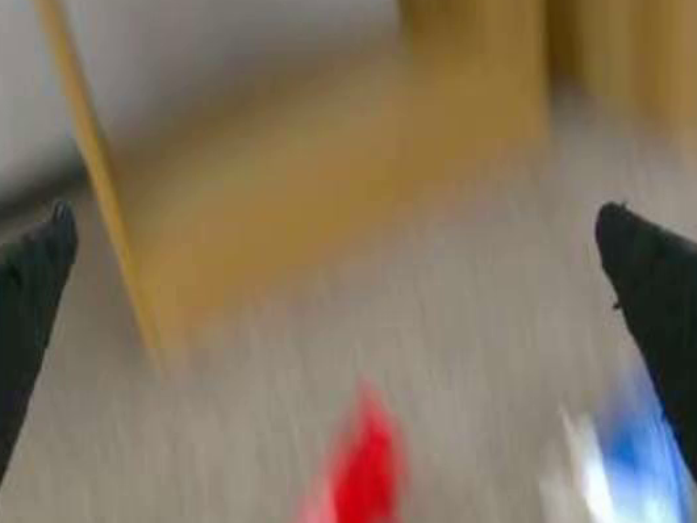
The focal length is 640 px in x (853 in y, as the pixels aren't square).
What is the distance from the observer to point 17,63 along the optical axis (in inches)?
40.86

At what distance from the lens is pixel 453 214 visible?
0.840m

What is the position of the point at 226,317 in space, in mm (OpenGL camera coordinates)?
(-152, -52, -785)

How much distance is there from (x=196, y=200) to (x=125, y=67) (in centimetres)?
40.6

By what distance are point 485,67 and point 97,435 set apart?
634 millimetres

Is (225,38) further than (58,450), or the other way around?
(225,38)

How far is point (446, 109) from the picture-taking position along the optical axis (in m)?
0.856

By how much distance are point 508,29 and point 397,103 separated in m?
0.164

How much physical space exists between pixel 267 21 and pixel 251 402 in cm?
69.3

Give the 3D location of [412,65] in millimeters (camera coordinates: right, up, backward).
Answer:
(96, 227, -980)

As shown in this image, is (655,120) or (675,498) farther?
(655,120)

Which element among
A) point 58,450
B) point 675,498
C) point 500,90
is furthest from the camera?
point 500,90

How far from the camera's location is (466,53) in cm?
97.0

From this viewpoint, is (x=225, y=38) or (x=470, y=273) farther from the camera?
(x=225, y=38)

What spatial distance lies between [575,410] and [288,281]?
1.189 ft

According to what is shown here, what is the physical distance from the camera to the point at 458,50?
3.232 feet

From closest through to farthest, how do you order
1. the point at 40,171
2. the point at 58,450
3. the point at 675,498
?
the point at 675,498, the point at 58,450, the point at 40,171

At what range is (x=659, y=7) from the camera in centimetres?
77.4

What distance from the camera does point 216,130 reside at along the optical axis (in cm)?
95.6

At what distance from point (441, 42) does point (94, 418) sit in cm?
66.5

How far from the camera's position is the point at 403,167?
835mm

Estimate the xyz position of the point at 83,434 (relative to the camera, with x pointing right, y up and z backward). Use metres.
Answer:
(-0.296, -0.145, -0.690)

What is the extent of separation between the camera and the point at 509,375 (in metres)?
0.636
